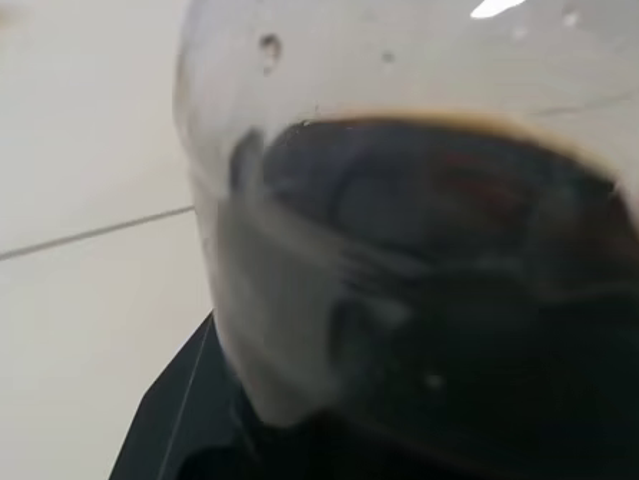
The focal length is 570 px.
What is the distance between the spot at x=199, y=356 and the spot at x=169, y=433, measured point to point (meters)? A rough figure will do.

About 0.01 meters apart.

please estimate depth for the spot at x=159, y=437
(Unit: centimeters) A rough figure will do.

Roughly 7 centimeters.

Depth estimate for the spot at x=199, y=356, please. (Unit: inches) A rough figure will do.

Its depth is about 3 inches.

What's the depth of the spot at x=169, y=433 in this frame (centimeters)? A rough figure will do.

Around 7 centimeters.

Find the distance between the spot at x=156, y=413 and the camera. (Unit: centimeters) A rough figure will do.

About 7 centimeters from the camera.

